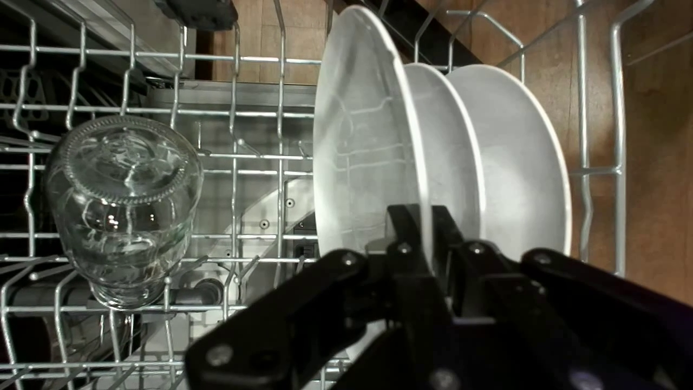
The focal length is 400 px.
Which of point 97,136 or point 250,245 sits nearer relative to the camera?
point 97,136

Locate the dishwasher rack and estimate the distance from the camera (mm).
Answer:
[617, 98], 222 mm

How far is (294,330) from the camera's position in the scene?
0.094 metres

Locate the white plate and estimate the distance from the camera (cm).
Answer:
[363, 136], 23.0 cm

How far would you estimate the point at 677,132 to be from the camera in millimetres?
1007

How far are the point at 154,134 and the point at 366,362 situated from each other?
199 mm

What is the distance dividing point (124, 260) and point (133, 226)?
3.2cm

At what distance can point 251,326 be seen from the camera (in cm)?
9.2

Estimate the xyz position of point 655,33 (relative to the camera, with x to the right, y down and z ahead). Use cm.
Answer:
(78.5, -41.5, 101.9)

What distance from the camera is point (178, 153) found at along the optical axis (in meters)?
0.230

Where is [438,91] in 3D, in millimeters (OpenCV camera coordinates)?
(48, -56, 213)

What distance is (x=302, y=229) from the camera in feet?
1.273

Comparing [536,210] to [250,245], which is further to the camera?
[250,245]

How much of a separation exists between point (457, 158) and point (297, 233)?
22.3 cm

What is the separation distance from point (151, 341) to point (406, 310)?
0.365 m

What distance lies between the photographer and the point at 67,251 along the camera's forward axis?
23.5 centimetres

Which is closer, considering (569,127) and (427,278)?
(427,278)

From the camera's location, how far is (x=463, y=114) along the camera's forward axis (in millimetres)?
191

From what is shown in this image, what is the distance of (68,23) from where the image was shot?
1.209 feet
